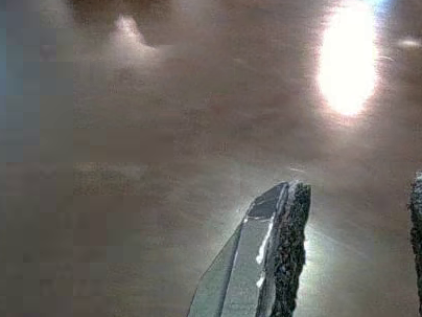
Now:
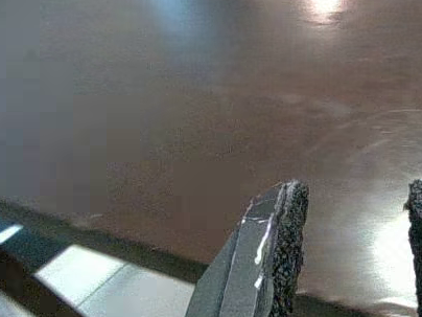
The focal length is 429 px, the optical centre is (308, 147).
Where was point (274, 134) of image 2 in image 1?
[69, 208]
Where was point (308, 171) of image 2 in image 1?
[110, 240]
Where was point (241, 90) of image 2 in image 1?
[27, 165]
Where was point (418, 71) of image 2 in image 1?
[209, 121]
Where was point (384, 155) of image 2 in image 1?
[183, 208]
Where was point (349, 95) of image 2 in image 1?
[145, 154]
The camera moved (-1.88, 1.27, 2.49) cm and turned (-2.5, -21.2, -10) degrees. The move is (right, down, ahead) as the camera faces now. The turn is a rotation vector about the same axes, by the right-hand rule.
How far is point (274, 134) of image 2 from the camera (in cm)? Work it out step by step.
In image 1: (69, 208)
Lens distortion: small
Without the rotation = (69, 208) rotated by (2.5, 21.2, 10) degrees = (244, 158)
Shift in x = 244 − 274 = -30 px
Pixels from centre = 244 − 308 = -64 px
Depth = (focal length × move right − pixels from centre × move ahead) / shift = (429 × (-1.88) − (-64) × 2.49) / (-30) = (-806.52 − (-159.36)) / (-30) = -647.16 / (-30) = 21.6 cm
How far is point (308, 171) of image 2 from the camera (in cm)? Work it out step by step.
In image 1: (110, 240)
Lens distortion: small
Without the rotation = (110, 240) rotated by (2.5, 21.2, 10) degrees = (271, 194)
Shift in x = 271 − 308 = -37 px
Pixels from centre = 271 − 308 = -37 px
Depth = (focal length × move right − pixels from centre × move ahead) / shift = (429 × (-1.88) − (-37) × 2.49) / (-37) = (-806.52 − (-92.13)) / (-37) = -714.39 / (-37) = 19.3 cm
